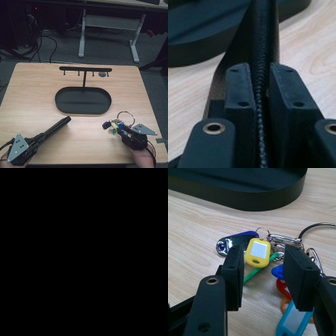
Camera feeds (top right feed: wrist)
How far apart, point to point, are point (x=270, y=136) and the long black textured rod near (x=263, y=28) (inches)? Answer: 4.2 in
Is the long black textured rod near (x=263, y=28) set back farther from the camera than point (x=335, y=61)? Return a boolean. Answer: False
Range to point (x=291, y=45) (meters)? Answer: 0.322 m
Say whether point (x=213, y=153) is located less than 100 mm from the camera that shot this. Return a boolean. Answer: True
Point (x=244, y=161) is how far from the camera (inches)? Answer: 3.3 in
